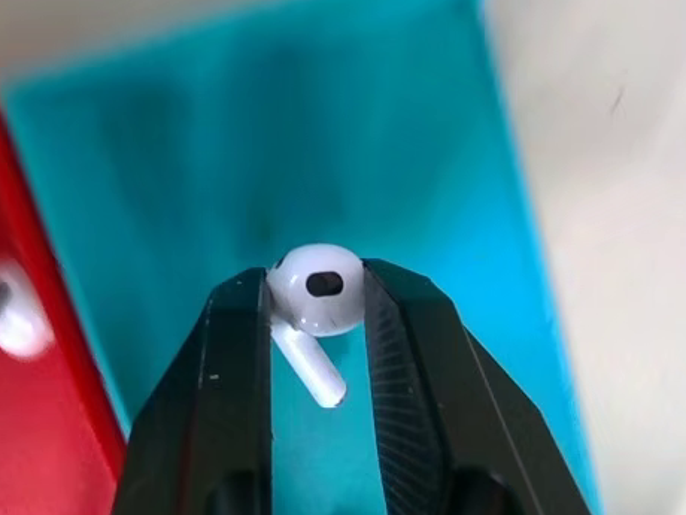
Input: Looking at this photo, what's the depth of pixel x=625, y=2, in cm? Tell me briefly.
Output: Pixel x=625, y=2 appears at a camera distance of 11.8 cm.
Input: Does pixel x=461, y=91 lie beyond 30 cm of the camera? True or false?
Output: False
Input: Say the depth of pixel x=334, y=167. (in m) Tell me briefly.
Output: Pixel x=334, y=167 lies at roughly 0.114 m from the camera.
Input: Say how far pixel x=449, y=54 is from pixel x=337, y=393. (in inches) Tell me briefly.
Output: Measured in 3D, the distance from pixel x=449, y=54 to pixel x=337, y=393 is 2.6 in.
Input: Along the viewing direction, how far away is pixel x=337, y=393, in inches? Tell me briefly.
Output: Pixel x=337, y=393 lies at roughly 4.2 in from the camera.
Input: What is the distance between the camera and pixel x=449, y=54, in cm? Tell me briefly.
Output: Pixel x=449, y=54 lies at roughly 11.4 cm from the camera.
